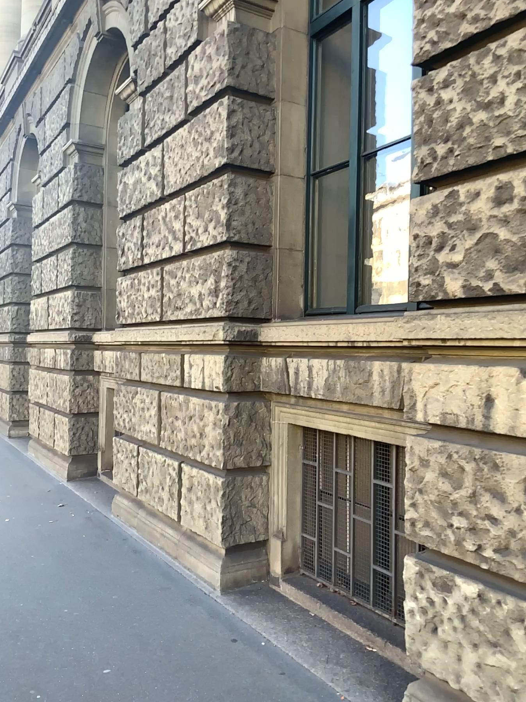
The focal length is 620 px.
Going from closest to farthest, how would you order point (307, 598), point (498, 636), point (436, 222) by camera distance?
point (498, 636) < point (436, 222) < point (307, 598)

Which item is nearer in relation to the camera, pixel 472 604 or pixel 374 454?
pixel 472 604

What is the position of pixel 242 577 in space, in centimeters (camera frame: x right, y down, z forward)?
(-14, 152, 419)

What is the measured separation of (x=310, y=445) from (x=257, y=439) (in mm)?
359

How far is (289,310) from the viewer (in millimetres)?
4345

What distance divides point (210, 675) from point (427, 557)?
1.32 metres

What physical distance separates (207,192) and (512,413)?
9.56 ft

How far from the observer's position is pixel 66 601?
3904mm

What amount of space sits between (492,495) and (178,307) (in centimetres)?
296

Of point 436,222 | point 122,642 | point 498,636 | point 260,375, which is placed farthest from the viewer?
point 260,375

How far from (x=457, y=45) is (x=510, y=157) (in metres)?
0.58

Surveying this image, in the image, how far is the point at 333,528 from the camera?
395 cm

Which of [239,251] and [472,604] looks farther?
[239,251]

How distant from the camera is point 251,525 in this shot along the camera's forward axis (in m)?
4.21

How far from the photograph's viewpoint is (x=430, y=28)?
2.60 metres

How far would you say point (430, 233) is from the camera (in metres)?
2.55

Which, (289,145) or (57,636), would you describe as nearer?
(57,636)

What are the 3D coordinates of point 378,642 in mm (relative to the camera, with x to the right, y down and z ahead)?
(603, 1532, 3288)

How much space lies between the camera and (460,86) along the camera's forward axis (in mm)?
2436

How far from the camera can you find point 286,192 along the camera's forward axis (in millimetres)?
4342

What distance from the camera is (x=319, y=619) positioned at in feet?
11.9

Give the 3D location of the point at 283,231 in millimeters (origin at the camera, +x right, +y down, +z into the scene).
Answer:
(145, -839, 4318)

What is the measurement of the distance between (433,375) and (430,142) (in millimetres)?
961
